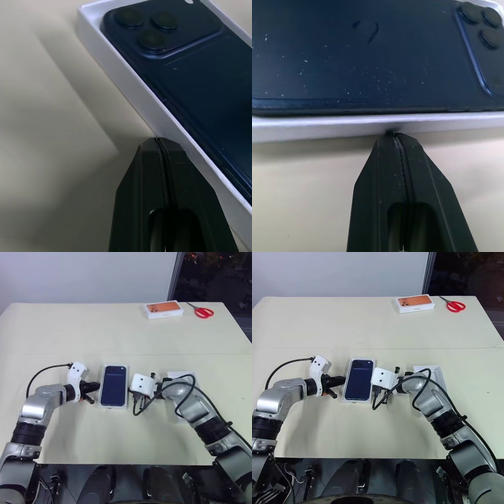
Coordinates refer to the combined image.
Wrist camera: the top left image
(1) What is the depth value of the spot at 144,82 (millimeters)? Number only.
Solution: 96
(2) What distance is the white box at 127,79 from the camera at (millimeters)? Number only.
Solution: 101
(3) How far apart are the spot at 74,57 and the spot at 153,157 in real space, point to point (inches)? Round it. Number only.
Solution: 3
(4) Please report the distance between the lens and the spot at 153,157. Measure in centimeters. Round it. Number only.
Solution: 7
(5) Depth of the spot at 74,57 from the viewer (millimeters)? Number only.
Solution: 118
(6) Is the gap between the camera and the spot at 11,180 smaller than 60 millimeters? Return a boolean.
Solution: False
